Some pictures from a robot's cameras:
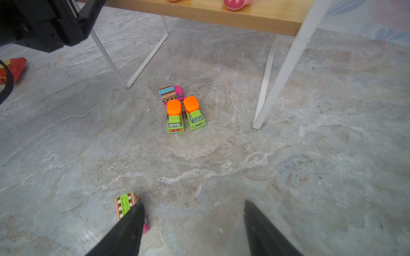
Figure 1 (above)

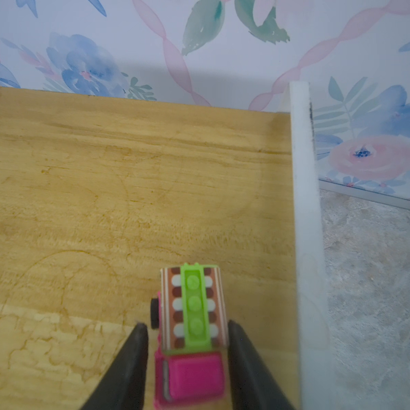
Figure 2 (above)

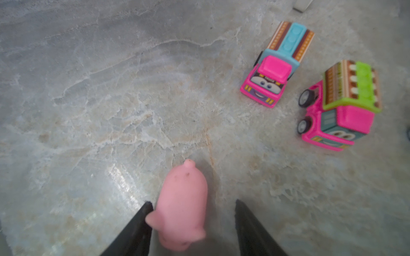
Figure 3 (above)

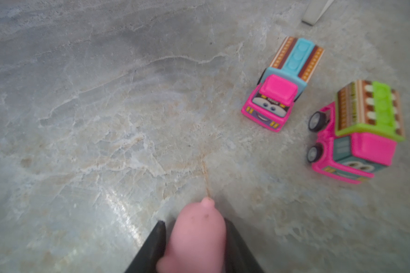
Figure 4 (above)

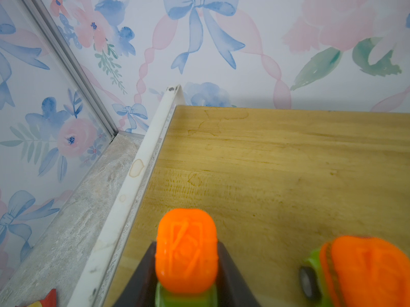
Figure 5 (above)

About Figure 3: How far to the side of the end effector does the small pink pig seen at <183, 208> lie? 5 millimeters left
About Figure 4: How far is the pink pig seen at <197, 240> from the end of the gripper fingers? approximately 19 millimeters
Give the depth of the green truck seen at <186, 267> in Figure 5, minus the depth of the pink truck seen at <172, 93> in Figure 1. -206 millimeters
